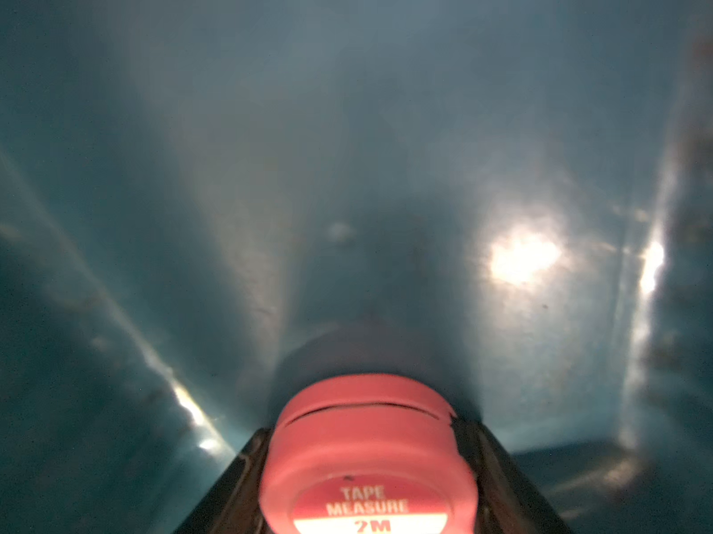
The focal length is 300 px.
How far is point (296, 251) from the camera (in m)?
0.07
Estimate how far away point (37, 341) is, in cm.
6.8
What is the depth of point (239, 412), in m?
0.09
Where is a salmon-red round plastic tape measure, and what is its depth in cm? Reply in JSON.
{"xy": [365, 470], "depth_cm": 6.8}
